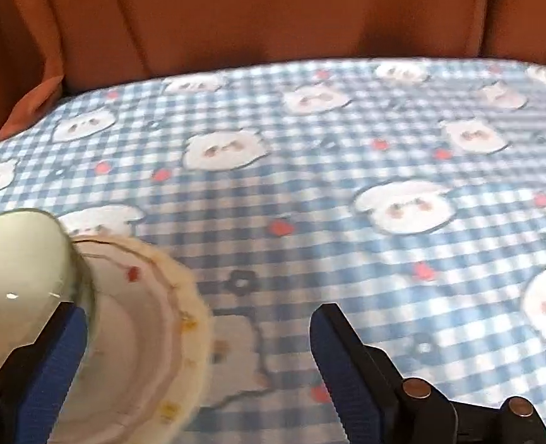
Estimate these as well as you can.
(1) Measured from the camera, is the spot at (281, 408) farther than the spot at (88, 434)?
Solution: yes
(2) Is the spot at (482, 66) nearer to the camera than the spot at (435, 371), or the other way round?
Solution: spot at (435, 371)
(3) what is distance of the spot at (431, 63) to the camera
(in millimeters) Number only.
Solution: 593
